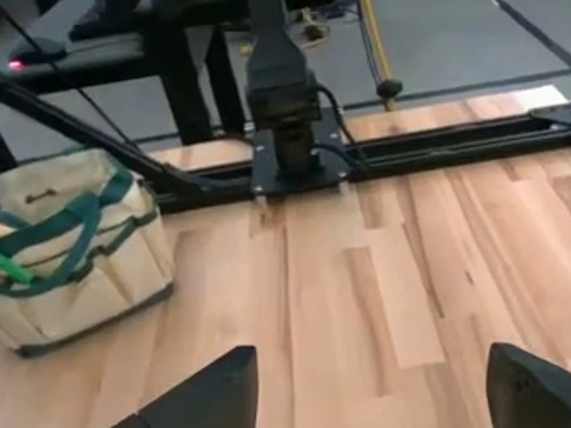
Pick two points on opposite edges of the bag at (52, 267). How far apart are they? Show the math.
Real size ≈ 17.6 cm
Opposite edges: (10, 172), (83, 334)
Size in the image = √((83 − 10)² + (334 − 172)²) = 178 px
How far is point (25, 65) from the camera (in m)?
1.052
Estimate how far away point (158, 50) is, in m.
1.051
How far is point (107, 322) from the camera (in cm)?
56.6
